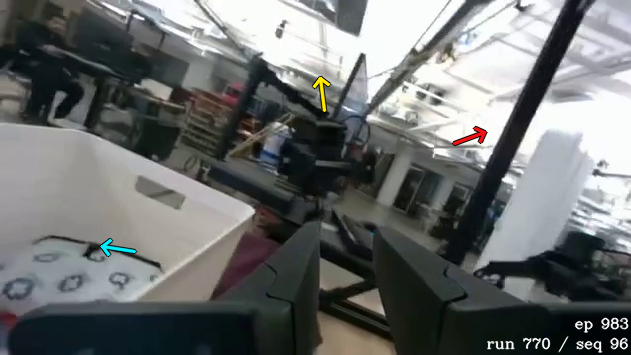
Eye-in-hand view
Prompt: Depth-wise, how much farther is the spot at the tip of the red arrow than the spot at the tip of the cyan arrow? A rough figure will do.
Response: 4.5 m.

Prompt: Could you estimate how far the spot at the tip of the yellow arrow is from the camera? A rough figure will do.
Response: 5.0 m.

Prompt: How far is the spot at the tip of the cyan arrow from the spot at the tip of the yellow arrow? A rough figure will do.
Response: 4.9 m.

